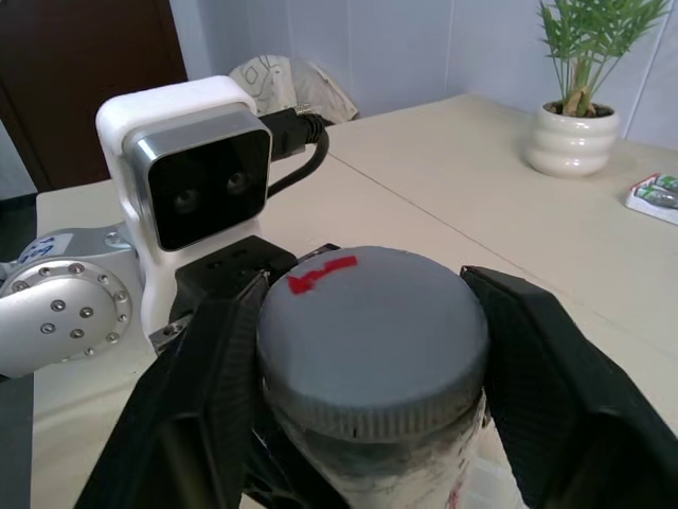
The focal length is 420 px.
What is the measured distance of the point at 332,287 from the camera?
90mm

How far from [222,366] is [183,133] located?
0.078 meters

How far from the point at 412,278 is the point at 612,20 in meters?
0.526

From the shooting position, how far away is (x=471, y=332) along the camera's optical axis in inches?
3.13

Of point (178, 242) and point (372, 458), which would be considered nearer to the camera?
point (372, 458)

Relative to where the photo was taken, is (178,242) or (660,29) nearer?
(178,242)

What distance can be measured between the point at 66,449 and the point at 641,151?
72.5 cm

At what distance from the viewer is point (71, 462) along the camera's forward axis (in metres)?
0.261

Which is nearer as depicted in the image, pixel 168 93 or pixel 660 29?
pixel 168 93

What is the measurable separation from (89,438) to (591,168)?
0.585 metres

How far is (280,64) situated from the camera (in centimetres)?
135.6

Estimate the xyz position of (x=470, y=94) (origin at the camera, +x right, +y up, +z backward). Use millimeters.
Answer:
(272, 315, -845)

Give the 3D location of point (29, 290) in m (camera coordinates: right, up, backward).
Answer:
(-0.133, -0.017, -0.180)

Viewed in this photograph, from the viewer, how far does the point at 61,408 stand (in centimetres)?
29.2

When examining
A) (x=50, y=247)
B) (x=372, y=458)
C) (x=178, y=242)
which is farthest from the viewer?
(x=50, y=247)

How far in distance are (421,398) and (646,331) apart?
0.336m

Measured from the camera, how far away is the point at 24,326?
0.598 ft

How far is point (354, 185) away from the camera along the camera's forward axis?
1.814 feet

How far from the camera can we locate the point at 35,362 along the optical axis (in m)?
0.193

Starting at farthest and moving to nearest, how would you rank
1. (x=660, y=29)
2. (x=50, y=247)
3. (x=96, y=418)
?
(x=660, y=29)
(x=96, y=418)
(x=50, y=247)

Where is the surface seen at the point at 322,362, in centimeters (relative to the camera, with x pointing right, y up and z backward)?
(-0.2, -2.0, -7.5)

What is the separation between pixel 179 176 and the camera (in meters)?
0.121

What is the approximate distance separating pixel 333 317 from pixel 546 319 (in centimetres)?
3.8
